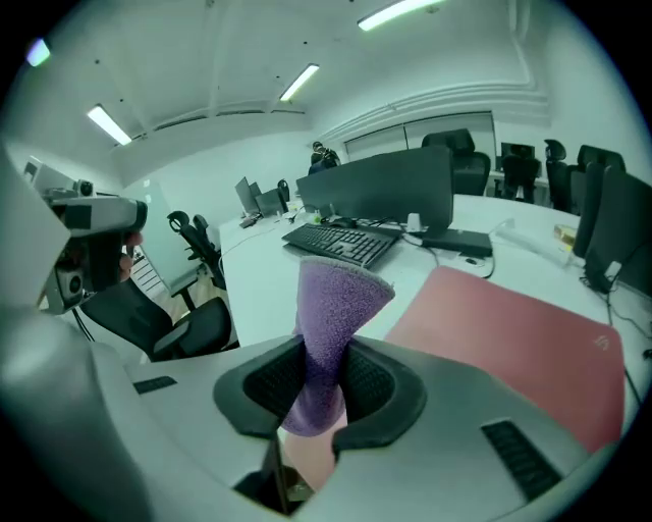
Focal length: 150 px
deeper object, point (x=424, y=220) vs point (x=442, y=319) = point (x=424, y=220)
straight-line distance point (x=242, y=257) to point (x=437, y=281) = 28.6 in
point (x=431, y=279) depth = 10.5 in
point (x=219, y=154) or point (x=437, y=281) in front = point (x=437, y=281)
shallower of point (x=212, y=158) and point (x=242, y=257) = point (x=242, y=257)
